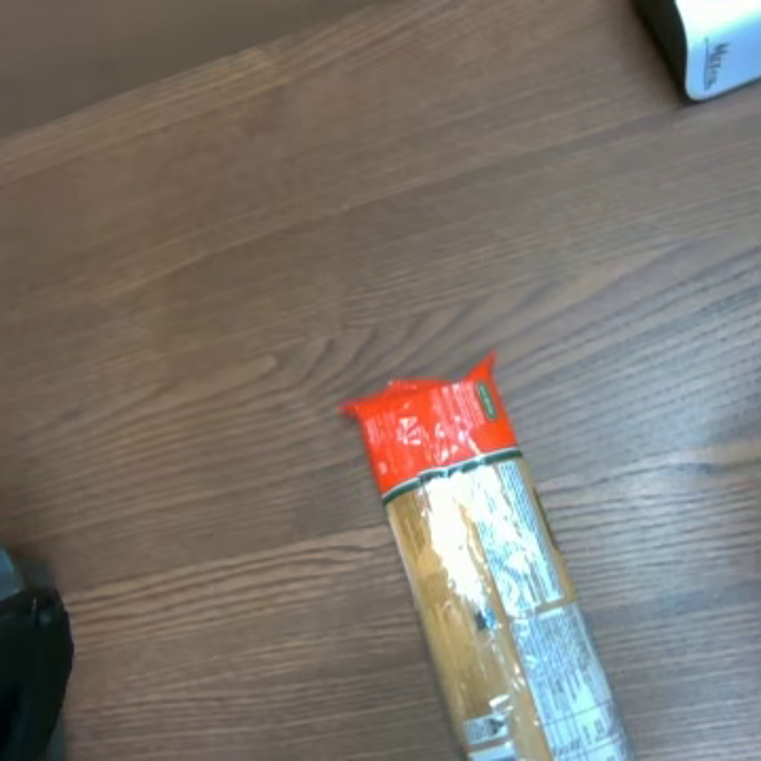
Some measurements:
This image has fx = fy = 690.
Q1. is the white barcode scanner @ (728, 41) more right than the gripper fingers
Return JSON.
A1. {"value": true}

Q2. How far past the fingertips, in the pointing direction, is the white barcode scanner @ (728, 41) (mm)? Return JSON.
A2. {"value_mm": 367}

